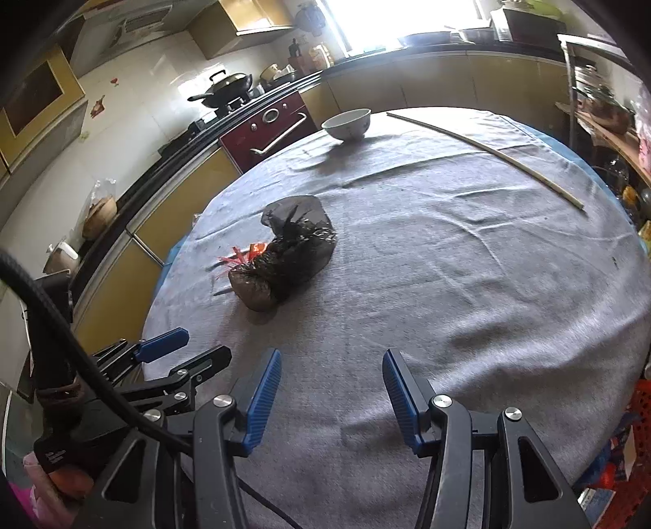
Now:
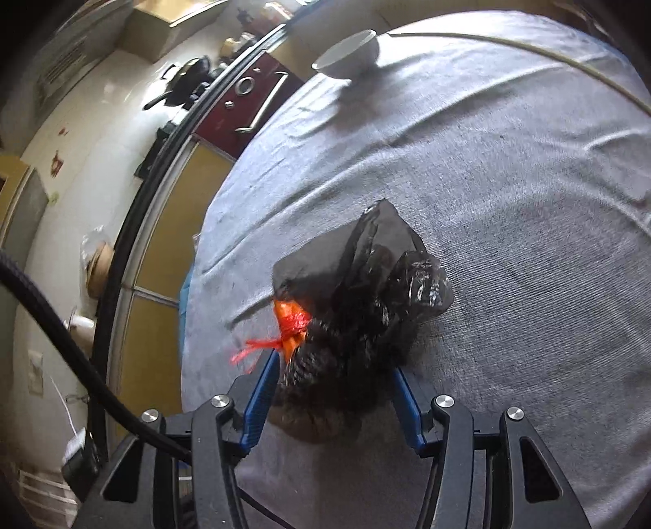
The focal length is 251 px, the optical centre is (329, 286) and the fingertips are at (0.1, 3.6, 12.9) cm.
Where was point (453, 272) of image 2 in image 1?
[345, 243]
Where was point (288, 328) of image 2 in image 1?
[254, 255]
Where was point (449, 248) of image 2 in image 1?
[347, 234]
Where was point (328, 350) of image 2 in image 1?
[274, 252]
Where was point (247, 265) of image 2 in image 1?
[233, 236]
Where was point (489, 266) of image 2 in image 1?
[363, 242]
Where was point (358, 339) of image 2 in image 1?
[288, 247]
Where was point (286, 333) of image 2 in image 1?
[252, 259]
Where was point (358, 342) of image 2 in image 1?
[288, 248]
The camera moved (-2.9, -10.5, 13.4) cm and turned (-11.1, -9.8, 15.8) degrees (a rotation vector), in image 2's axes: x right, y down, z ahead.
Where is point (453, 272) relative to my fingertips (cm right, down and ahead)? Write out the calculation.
In image 1: (345, 243)
Lens distortion: small
Without the rotation = (345, 243) rotated by (11.1, 9.8, -15.8) degrees = (370, 180)
Shift in y = 180 − 272 = -92 px
Pixels from centre = 180 − 286 = -106 px
Depth = (focal length × move down − pixels from centre × move ahead) / shift = (251 × (-10.5) − (-106) × 13.4) / (-92) = (-2635.5 − (-1420.4)) / (-92) = -1215.1 / (-92) = 13.2 cm
Right of the camera ≈ 7.1 cm
Down from the camera ≈ -0.9 cm
From the fingertips = (right, down, depth) − fingertips = (7.1, -0.9, 13.2) − (0.1, 3.6, 12.9) = (7.0, -4.5, 0.3) cm
Would closing now pinch that exact spot? no
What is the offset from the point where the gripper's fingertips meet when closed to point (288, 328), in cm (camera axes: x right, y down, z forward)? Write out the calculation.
In image 1: (254, 255)
Lens distortion: small
Without the rotation = (254, 255) rotated by (11.1, 9.8, -15.8) degrees = (285, 223)
Shift in y = 223 − 328 = -105 px
Pixels from centre = 223 − 286 = -63 px
Depth = (focal length × move down − pixels from centre × move ahead) / shift = (251 × (-10.5) − (-63) × 13.4) / (-105) = (-2635.5 − (-844.2)) / (-105) = -1791.3 / (-105) = 17.1 cm
Right of the camera = (x − centre x) × depth / focal length = (288 − 329) × 17.1 / 251 = -2.8 cm
Down from the camera = (y − centre y) × depth / focal length = (328 − 286) × 17.1 / 251 = 2.9 cm
From the fingertips = (right, down, depth) − fingertips = (-2.8, 2.9, 17.1) − (0.1, 3.6, 12.9) = (-2.9, -0.7, 4.2) cm
Would closing now pinch that exact spot? no
